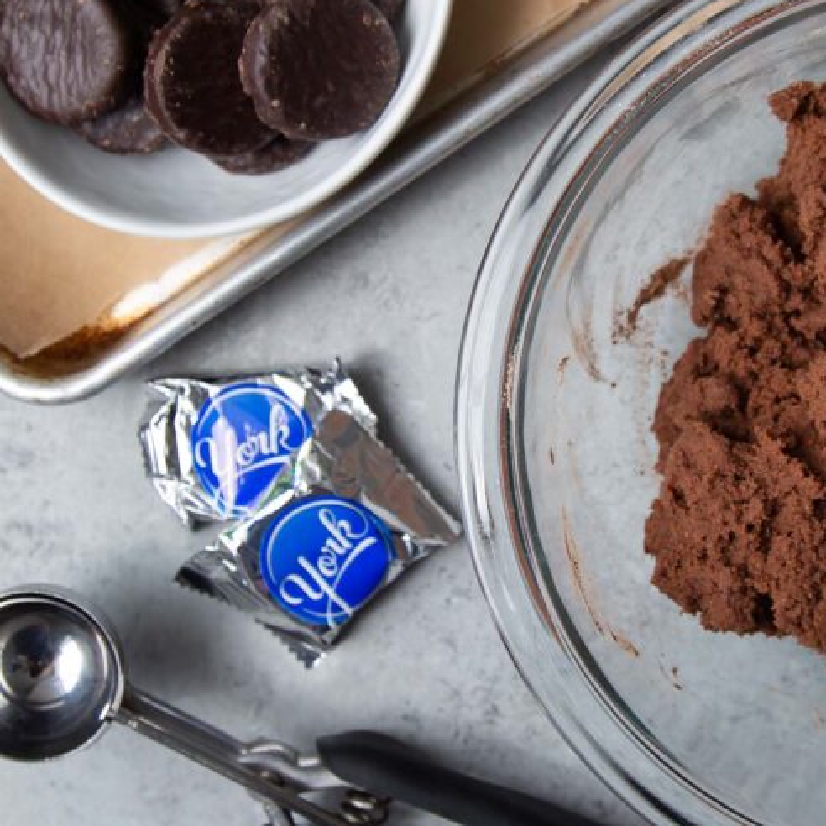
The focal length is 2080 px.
How far does the metal ice cream scoop located at 334,820 lie from the point of view of this shot? In centimeters, please. 47.8
Tell me the distance from the viewpoint to the silver foil candy wrapper located at 324,538. In centimeters, please. 48.0
Distance from the silver foil candy wrapper located at 324,538 to the metal ice cream scoop located at 334,820? In centimeters, please. 6.4
